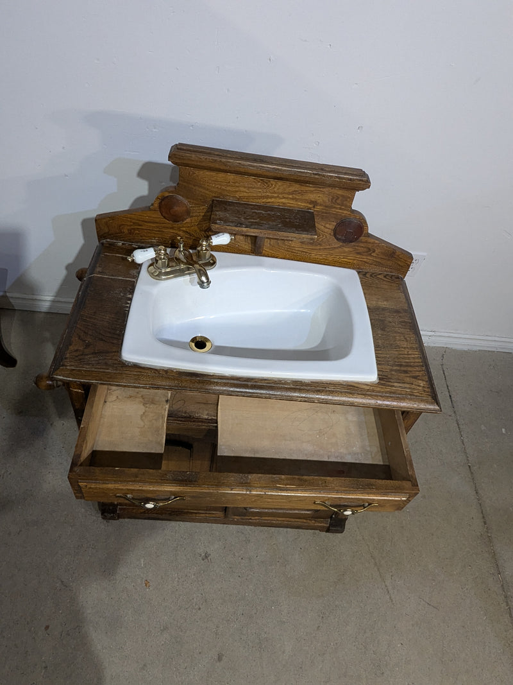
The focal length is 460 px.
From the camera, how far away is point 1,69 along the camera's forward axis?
0.96 metres

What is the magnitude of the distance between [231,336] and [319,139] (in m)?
0.49

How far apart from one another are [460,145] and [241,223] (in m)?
0.58

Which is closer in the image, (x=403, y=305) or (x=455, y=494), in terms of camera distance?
(x=403, y=305)

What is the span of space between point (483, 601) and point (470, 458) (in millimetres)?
431

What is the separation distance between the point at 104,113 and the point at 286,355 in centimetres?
67

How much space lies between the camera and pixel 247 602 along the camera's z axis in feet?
3.92

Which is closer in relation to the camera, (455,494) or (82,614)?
(82,614)

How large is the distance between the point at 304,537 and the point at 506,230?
1042 millimetres

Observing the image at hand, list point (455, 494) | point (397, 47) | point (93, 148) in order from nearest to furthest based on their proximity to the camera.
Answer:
point (397, 47), point (93, 148), point (455, 494)

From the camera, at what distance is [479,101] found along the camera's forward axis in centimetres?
101

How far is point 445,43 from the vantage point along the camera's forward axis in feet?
2.97

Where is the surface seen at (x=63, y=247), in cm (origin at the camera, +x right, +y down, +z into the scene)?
(-57, -28, 137)

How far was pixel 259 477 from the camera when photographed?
0.91 meters

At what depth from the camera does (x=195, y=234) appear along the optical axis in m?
1.02

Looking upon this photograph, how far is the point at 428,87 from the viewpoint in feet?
3.19

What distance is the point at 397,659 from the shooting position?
3.79 ft

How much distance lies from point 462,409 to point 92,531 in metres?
1.27

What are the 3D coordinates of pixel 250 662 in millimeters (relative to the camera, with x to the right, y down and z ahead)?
(-15, 773, 1120)

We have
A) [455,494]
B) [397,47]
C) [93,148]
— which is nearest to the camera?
[397,47]

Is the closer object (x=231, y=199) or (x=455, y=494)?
(x=231, y=199)

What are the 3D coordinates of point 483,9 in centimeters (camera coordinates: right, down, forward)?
(42, -62, 87)

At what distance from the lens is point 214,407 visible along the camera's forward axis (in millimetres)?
1165
